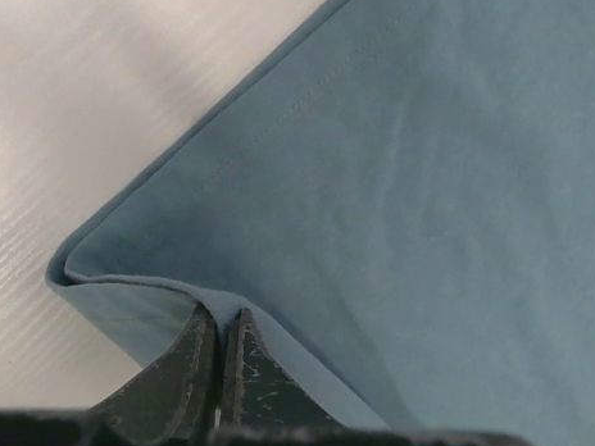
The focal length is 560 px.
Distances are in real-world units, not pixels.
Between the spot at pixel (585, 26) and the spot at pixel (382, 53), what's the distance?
Around 4.0 inches.
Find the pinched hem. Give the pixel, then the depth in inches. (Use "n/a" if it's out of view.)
(134, 289), 7.6 inches
